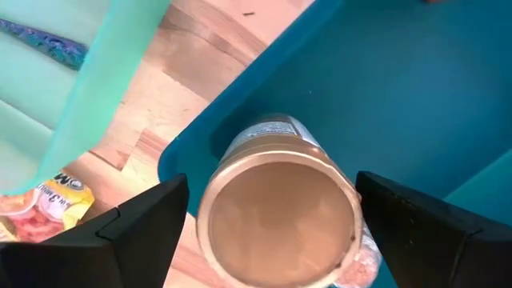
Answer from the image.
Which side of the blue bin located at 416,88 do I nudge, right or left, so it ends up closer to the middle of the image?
Right
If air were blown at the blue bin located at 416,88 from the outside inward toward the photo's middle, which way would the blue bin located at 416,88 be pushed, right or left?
Left
